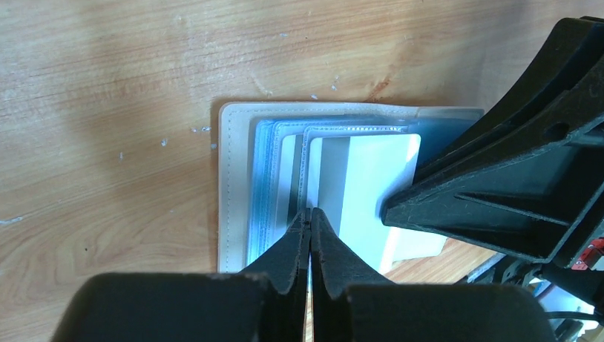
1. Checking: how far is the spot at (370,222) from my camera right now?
16.2 cm or so.
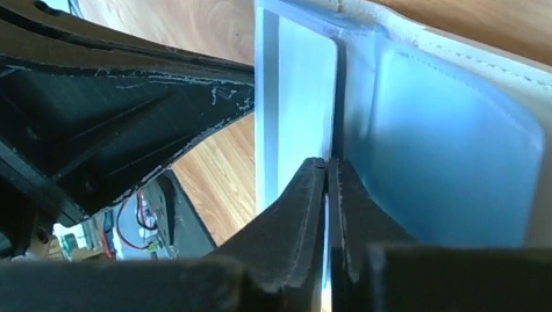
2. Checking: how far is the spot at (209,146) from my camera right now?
31.0 cm or so.
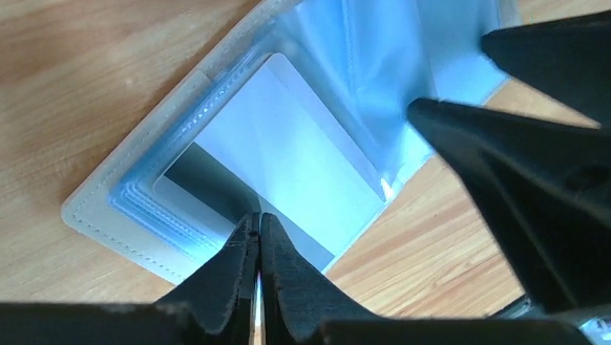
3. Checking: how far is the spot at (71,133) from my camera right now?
11.6 cm or so.
